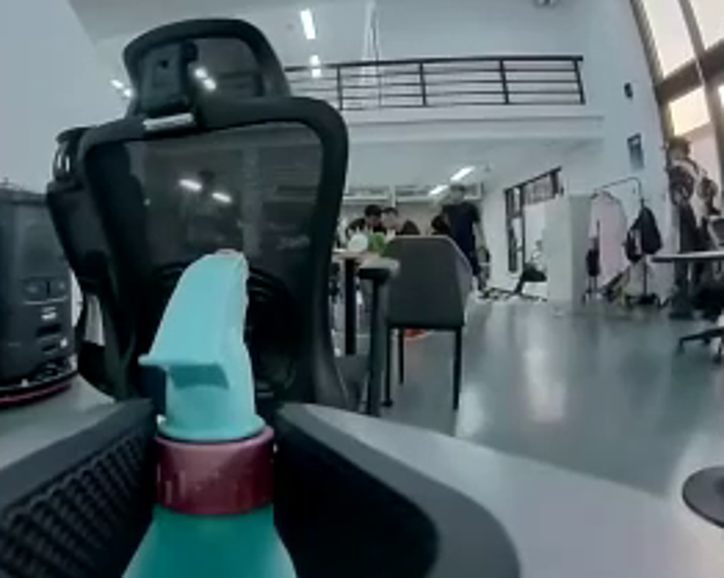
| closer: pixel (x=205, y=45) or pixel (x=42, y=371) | pixel (x=205, y=45) |
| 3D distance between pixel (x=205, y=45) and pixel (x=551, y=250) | 5.94m |
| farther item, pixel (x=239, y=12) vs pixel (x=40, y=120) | pixel (x=239, y=12) |
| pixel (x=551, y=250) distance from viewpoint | 5.78m |
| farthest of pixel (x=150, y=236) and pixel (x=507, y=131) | pixel (x=507, y=131) |
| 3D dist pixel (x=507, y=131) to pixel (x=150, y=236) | 5.65m |
